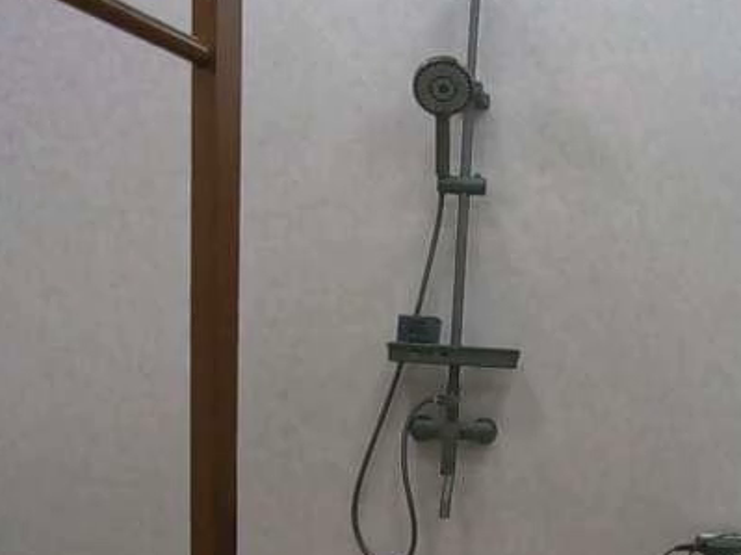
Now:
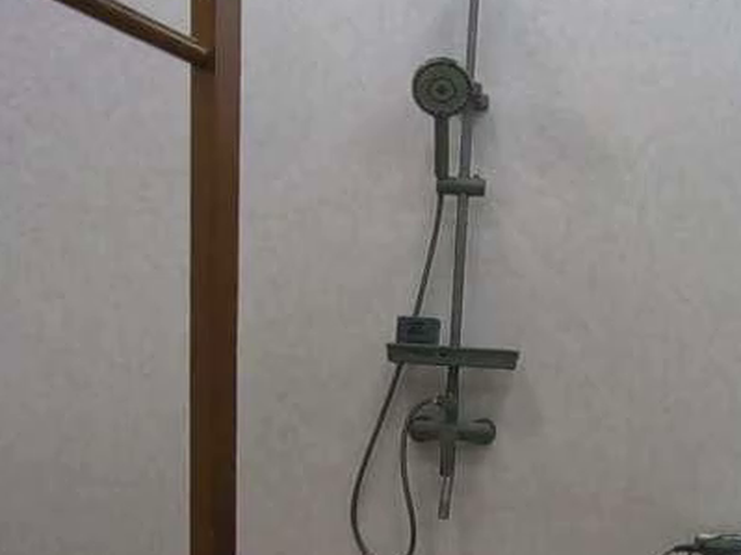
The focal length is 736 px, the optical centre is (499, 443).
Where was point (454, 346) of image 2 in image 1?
[454, 345]
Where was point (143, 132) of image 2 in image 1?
[144, 131]
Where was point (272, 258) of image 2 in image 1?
[272, 258]
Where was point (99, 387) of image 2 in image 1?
[99, 386]
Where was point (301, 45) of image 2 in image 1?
[302, 44]
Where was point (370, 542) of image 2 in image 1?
[371, 542]
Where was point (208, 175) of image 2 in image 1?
[210, 174]
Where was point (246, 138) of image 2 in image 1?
[246, 137]
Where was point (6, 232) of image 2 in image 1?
[6, 232]
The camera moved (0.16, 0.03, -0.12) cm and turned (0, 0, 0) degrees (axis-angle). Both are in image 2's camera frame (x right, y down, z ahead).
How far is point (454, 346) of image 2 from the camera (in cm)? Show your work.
In image 1: (454, 345)
Lens distortion: small
Without the rotation = (454, 345) rotated by (0, 0, 0) degrees = (454, 345)
Disparity in y = 345 - 346 = -1 px, too small to triangulate
Estimated depth: about 158.5 cm
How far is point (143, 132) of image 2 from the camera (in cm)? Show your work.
In image 1: (144, 131)
Lens distortion: small
Without the rotation = (144, 131) rotated by (0, 0, 0) degrees = (144, 131)
Disparity in x = 144 - 143 = 1 px, too small to triangulate
Estimated depth: about 161.2 cm
